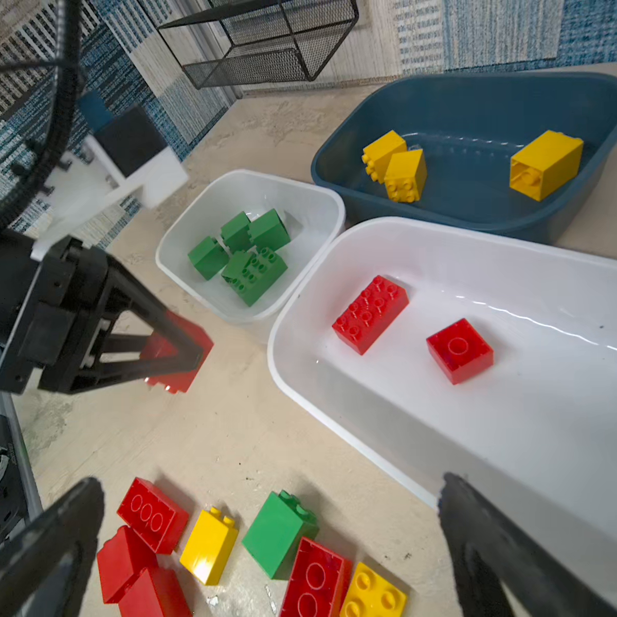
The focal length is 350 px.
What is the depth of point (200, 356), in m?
0.221
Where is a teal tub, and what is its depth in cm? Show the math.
Location: (479, 90)
Edge pixels: (332, 133), (606, 162)
Apparent span = sqrt((606 - 332)^2 + (162 - 133)^2) = 276 px
Actual span: about 24.9 cm
Depth = focal length * actual span / apparent span = 350 * 24.9 / 276 = 31.6 cm
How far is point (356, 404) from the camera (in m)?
0.289
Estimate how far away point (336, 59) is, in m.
0.595
